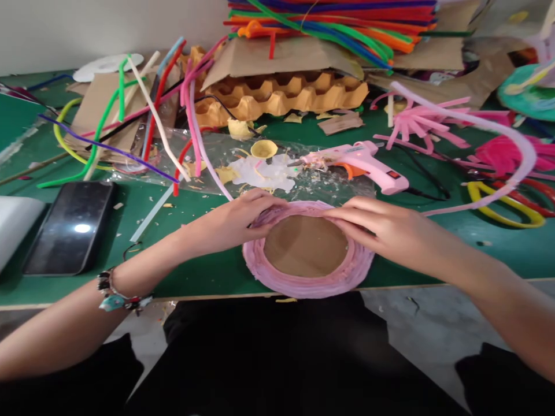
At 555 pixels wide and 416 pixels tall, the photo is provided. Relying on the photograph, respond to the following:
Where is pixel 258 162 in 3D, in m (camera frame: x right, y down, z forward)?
(-0.030, -0.089, 0.268)

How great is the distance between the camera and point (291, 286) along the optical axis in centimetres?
20.2

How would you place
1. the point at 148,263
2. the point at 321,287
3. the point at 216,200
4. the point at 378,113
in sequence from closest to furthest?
the point at 148,263, the point at 321,287, the point at 216,200, the point at 378,113

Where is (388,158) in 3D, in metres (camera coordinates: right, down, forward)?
(0.160, -0.098, 0.305)

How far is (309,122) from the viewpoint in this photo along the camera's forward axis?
0.33m

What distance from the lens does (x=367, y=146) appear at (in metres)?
0.28

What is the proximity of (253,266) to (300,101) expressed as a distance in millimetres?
335

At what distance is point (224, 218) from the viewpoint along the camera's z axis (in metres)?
0.17

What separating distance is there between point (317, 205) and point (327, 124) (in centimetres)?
19.8

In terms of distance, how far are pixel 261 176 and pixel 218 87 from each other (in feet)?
0.83

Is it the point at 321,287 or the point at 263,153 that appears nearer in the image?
the point at 321,287

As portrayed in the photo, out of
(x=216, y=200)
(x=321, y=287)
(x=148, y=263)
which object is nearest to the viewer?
(x=148, y=263)

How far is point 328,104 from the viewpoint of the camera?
12.60 inches

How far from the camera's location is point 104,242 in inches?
7.91

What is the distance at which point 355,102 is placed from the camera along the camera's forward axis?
0.33 metres

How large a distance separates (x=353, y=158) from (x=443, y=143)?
166mm

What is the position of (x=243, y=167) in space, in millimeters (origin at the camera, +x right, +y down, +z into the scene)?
(-53, -81, 270)

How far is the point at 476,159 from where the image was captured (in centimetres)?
31.5

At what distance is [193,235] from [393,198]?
0.26m

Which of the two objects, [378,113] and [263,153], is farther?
[378,113]

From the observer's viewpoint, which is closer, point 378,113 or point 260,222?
point 260,222

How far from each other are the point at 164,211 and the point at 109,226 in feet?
0.25

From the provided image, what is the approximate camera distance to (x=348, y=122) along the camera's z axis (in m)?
0.33
